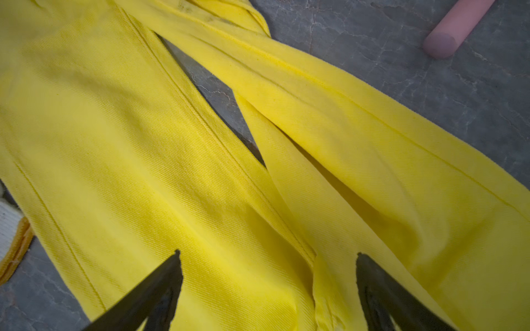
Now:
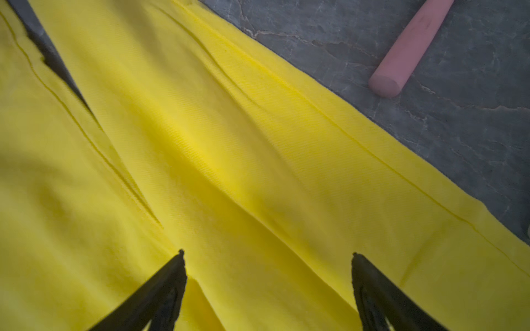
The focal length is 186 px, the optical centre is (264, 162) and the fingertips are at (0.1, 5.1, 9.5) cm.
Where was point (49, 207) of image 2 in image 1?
[131, 121]
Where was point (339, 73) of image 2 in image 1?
[394, 34]
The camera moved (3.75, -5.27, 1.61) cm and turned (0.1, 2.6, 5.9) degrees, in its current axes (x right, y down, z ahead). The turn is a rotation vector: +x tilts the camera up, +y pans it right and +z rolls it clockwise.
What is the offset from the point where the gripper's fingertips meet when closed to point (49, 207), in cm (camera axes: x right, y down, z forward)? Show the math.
Same point in image 1: (131, 121)
Lens distortion: small, but non-square pixels can throw off triangulation
Depth by eye: about 15.1 cm
Right of the camera: about -17.6 cm
Down from the camera: about 3.4 cm
Offset = (right, down, depth) - fingertips = (-17.6, 3.4, 15.1) - (0.1, 5.1, 9.5) = (-17.7, -1.7, 5.6) cm
Would the fingertips close on that exact spot? no
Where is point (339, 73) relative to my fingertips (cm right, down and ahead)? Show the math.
Same point in image 1: (394, 34)
Lens distortion: small
Without the rotation = (394, 34) rotated by (-0.1, -2.6, -5.9) degrees = (368, 26)
Disparity in y = 26 - 73 = -47 px
Pixels from centre = 26 - 162 = -136 px
Depth = (focal length * move down - pixels from centre * move ahead) / disparity = (186 * (-5.27) - (-136) * 1.61) / (-47) = (-980.22 - (-218.96)) / (-47) = -761.26 / (-47) = 16.2 cm
Right of the camera: about 6.5 cm
Down from the camera: about -7.2 cm
Offset = (right, down, depth) - fingertips = (6.5, -7.2, 16.2) - (0.1, 5.1, 9.5) = (6.4, -12.3, 6.7) cm
Would the fingertips close on that exact spot? no
